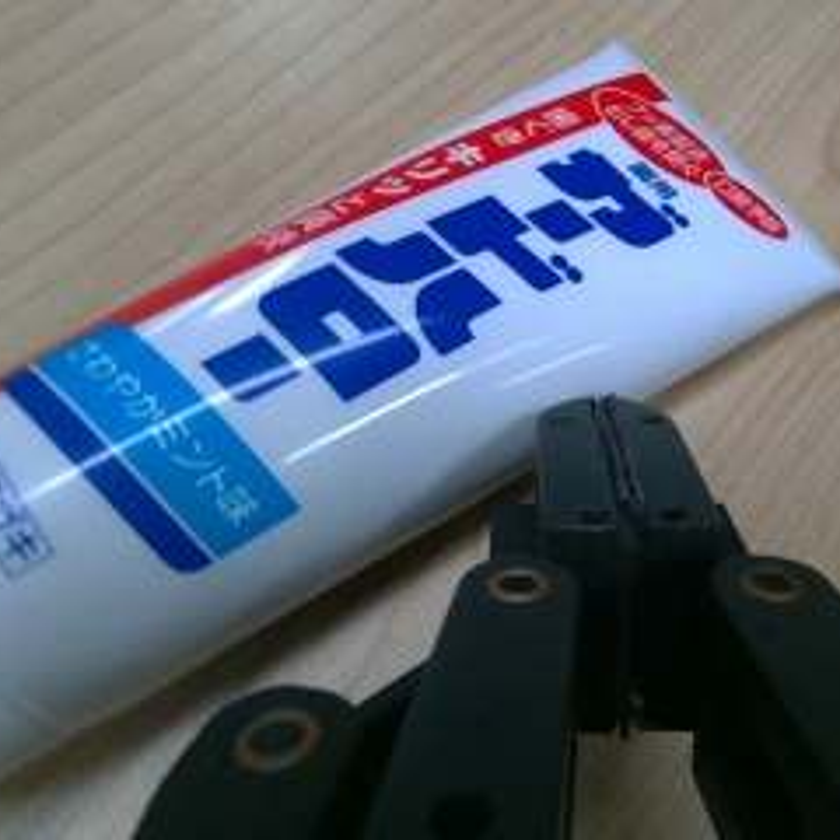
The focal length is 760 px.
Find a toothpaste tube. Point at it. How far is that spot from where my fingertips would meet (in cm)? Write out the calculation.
Where the fingertips would meet: pixel (586, 433), depth ≈ 11.2 cm
Toothpaste tube: pixel (302, 376), depth ≈ 9.8 cm
Ahead = object depth − fingertip depth = 9.8 − 11.2 = -1.4 cm
Right of the fingertips ≈ -3.8 cm
Down from the fingertips ≈ -0.8 cm
Distance = √(ahead² + right² + down²) = √((-1.4)² + (-3.8)² + (-0.8)²) = 4.1 cm
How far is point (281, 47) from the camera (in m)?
0.145
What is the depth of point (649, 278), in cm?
11.7
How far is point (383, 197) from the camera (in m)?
0.114
